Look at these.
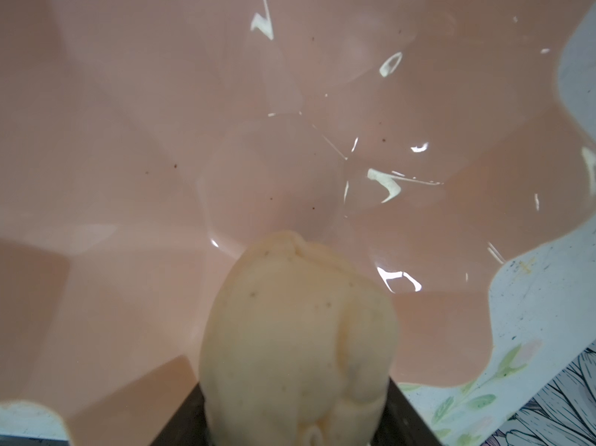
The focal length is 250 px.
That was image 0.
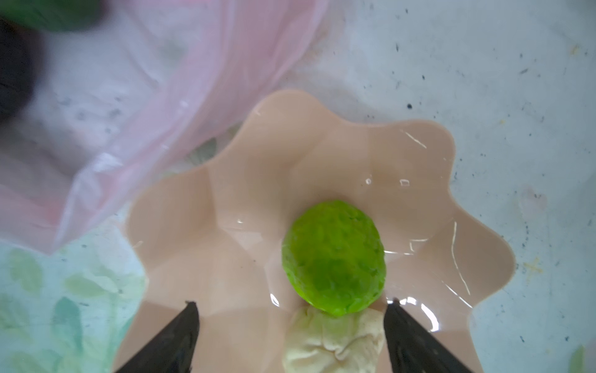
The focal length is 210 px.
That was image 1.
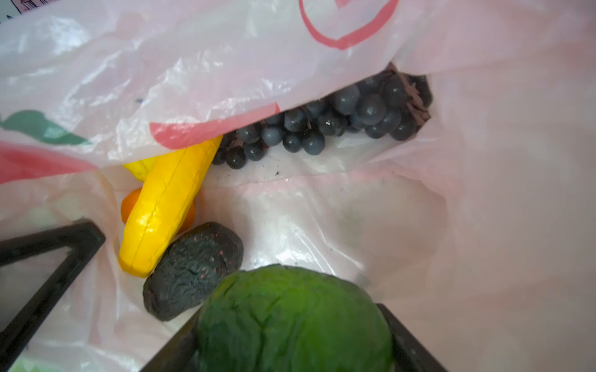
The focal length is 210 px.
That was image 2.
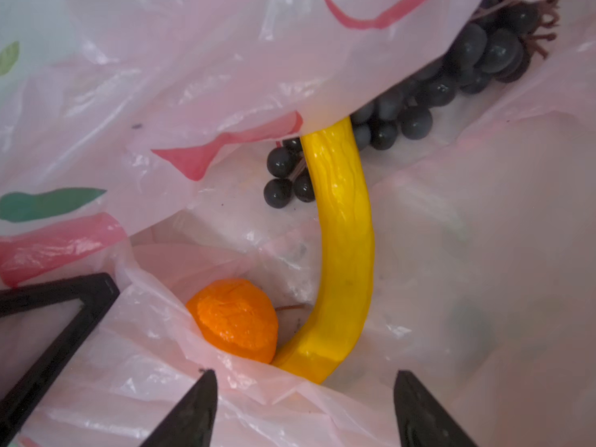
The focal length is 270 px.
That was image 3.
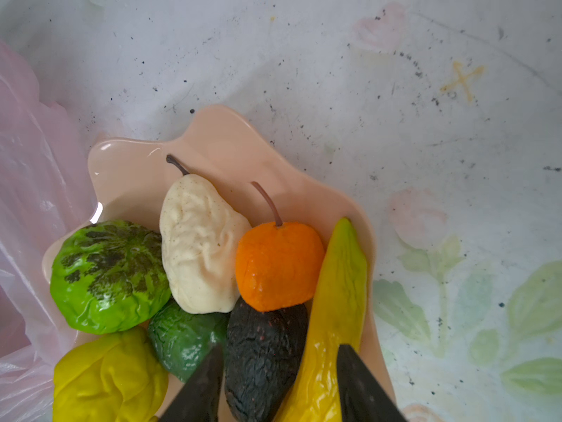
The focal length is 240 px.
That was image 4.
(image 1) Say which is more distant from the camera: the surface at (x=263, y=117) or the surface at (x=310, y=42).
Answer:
The surface at (x=310, y=42), by depth.
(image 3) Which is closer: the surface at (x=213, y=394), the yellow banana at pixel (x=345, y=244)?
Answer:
Looks like the surface at (x=213, y=394).
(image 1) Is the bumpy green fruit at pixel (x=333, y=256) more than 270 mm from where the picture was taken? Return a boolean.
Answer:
false
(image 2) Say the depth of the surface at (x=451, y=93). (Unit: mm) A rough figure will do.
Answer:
Roughly 88 mm.
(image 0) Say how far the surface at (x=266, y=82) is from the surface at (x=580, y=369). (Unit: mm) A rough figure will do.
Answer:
I get 603 mm.
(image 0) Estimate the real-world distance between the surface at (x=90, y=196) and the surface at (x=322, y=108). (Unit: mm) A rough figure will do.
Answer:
I get 96 mm.
